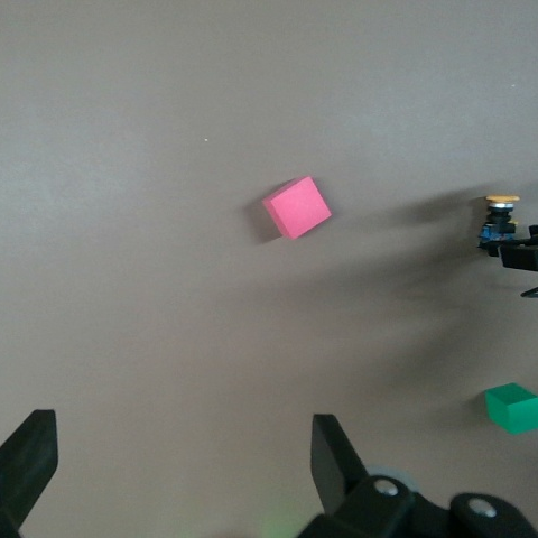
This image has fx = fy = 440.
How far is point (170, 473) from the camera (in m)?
0.673
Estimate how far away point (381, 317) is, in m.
0.647
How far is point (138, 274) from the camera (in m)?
0.617
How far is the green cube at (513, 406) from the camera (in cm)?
63.8
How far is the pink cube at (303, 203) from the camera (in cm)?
54.8
